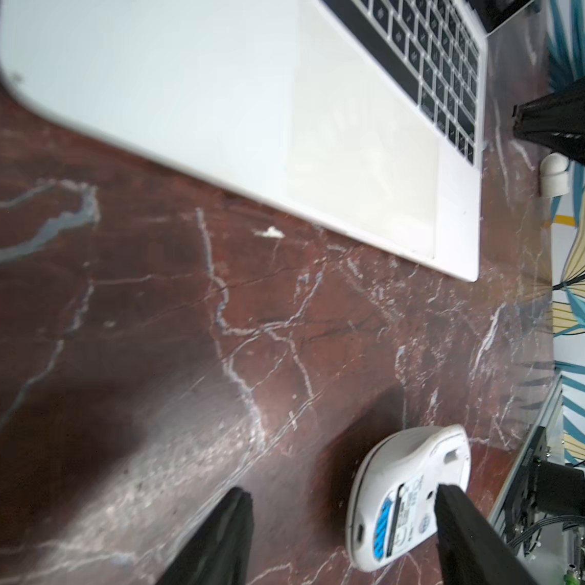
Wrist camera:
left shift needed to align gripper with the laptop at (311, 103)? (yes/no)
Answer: yes
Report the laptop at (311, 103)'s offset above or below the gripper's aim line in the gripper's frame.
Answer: up by 9.4 cm
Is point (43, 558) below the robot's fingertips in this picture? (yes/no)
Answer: yes
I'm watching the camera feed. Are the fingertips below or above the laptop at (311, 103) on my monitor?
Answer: below
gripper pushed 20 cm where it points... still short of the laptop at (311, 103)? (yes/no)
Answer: no
